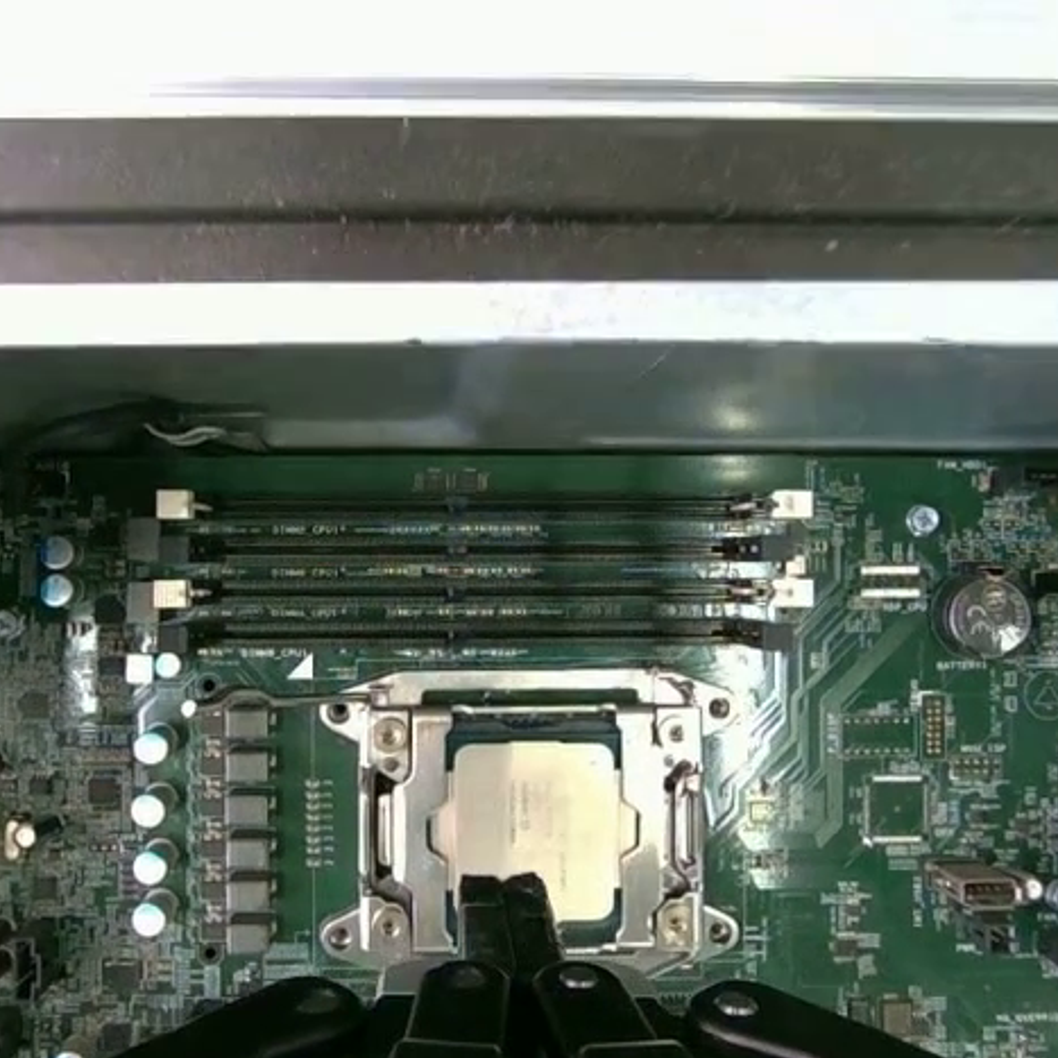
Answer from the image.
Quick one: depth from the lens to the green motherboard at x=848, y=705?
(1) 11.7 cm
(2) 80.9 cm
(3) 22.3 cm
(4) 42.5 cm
(3) 22.3 cm
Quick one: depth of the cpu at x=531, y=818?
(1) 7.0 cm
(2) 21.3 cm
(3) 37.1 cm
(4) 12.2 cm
(2) 21.3 cm
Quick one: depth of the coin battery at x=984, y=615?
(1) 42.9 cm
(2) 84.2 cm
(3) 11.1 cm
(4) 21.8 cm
(4) 21.8 cm
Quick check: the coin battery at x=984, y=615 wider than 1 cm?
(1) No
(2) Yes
(2) Yes
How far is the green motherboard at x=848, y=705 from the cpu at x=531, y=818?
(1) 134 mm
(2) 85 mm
(2) 85 mm
